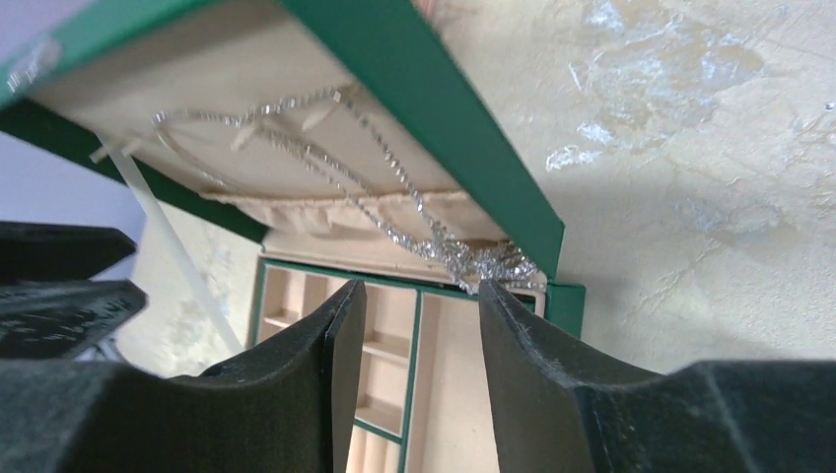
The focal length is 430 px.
Say how far the tool tip is from the lid.
A. 24 cm B. 40 cm C. 14 cm D. 8 cm
D. 8 cm
